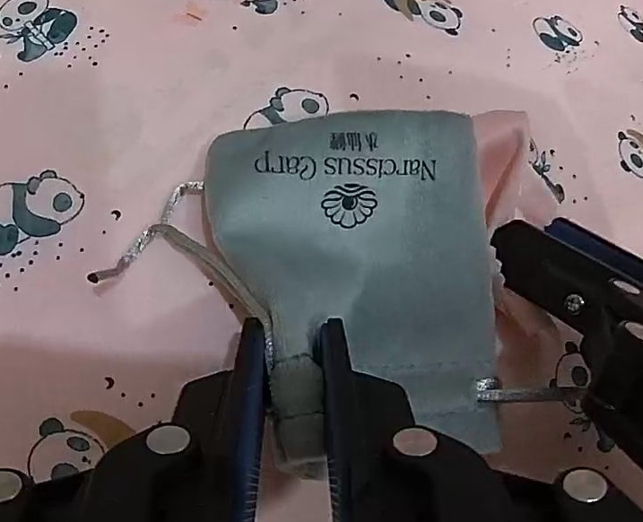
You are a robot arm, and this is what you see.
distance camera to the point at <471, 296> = 140mm.
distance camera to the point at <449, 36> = 200mm.
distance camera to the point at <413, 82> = 183mm.
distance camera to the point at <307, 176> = 134mm.
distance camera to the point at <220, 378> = 101mm.
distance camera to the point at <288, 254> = 132mm.
